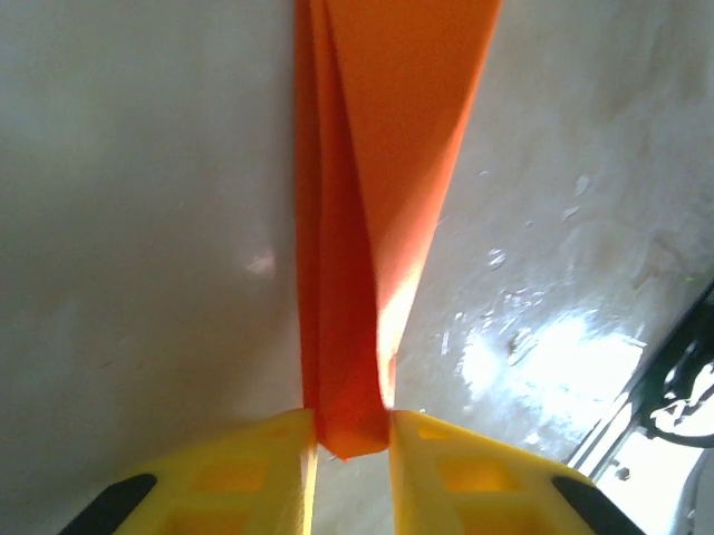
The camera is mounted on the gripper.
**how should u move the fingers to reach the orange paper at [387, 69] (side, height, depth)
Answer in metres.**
right: 0.006, up: 0.070 and forward: 0.016

